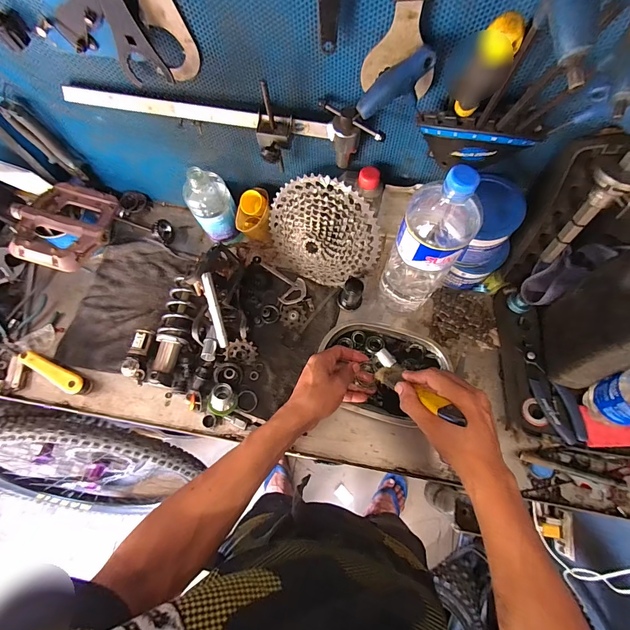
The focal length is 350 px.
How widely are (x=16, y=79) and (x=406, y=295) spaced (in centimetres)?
65.5

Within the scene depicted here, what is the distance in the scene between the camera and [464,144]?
0.42m

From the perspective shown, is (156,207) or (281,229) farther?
(156,207)

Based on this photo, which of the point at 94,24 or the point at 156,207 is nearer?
the point at 94,24

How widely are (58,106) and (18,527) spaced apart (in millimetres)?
1614

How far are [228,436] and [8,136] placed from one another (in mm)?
631

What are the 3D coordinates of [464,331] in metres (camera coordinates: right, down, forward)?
(0.261, 0.028, 0.603)

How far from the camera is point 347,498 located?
1273mm

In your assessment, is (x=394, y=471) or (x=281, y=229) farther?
(x=281, y=229)

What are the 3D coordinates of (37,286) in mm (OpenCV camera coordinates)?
(-536, -55, 668)

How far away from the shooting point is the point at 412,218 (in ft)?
1.36

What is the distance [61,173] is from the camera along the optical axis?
0.66 metres

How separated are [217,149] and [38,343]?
1.562ft

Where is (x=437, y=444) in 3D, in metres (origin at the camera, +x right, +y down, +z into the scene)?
(0.142, 0.151, 0.403)

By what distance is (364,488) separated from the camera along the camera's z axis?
130.0 centimetres

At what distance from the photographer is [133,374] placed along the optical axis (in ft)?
1.82

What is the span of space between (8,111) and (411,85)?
0.58 meters

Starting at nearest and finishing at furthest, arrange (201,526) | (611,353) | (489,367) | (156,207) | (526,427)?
(201,526) < (611,353) < (526,427) < (489,367) < (156,207)

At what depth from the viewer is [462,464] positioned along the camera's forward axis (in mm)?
382

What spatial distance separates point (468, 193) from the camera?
0.36 meters

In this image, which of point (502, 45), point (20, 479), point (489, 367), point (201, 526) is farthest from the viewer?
point (20, 479)

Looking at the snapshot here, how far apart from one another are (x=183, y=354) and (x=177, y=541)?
1.042ft

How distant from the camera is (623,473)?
526mm
